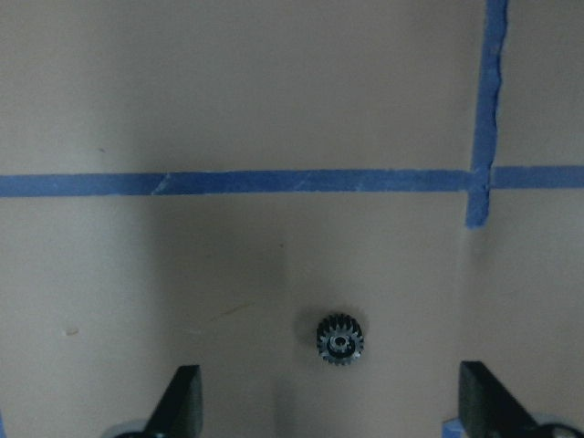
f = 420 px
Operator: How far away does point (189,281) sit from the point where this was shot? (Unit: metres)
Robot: About 0.199 m.
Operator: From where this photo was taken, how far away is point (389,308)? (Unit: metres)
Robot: About 0.200 m.
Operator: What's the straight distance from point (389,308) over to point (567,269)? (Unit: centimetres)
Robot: About 8.3 cm.
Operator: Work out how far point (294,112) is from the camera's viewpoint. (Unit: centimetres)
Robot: About 17.7 cm.
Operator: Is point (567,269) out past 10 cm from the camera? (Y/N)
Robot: Y.
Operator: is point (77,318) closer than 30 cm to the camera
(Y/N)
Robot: Y.
